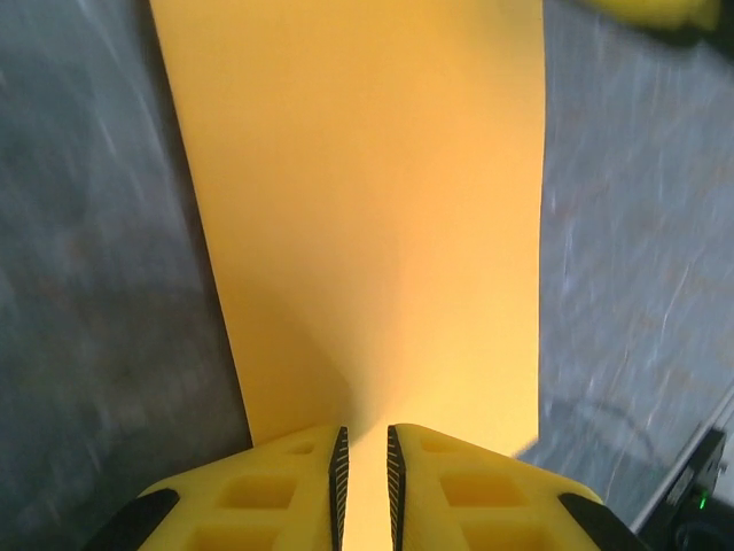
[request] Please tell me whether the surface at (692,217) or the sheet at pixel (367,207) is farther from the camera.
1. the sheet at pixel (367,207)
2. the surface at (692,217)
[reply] 2. the surface at (692,217)
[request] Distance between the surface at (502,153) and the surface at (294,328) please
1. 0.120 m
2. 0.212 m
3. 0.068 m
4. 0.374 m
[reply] 3. 0.068 m
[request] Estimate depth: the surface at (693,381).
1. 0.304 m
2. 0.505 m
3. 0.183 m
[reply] 1. 0.304 m
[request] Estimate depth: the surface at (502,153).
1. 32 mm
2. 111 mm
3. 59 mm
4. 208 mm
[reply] 2. 111 mm
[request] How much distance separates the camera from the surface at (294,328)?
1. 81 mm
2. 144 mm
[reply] 1. 81 mm
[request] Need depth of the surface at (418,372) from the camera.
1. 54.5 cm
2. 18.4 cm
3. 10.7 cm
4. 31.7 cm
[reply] 3. 10.7 cm
